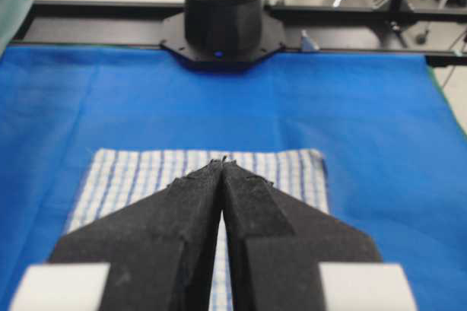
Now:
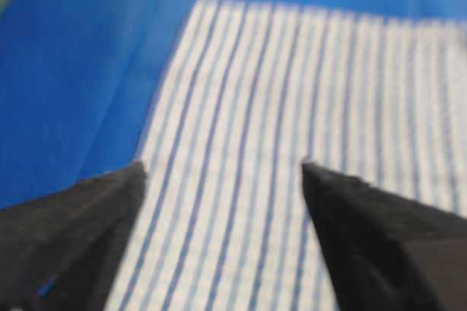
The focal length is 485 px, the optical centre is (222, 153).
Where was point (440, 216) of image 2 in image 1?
on the gripper
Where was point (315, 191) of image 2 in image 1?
on the gripper
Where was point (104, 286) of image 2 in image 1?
on the gripper
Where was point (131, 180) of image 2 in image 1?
on the gripper
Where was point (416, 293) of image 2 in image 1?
on the gripper
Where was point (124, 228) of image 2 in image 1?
on the gripper
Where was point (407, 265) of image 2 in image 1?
on the gripper
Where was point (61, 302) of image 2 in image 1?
on the gripper
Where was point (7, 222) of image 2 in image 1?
on the gripper
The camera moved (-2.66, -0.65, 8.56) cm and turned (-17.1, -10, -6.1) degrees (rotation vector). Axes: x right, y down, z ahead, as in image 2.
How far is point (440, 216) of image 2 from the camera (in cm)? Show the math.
Match in image 1: it moves with the camera, so can't triangulate
Depth ~ 10.5 cm
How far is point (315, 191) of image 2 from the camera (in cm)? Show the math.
Match in image 1: it moves with the camera, so can't triangulate
Depth ~ 14.7 cm
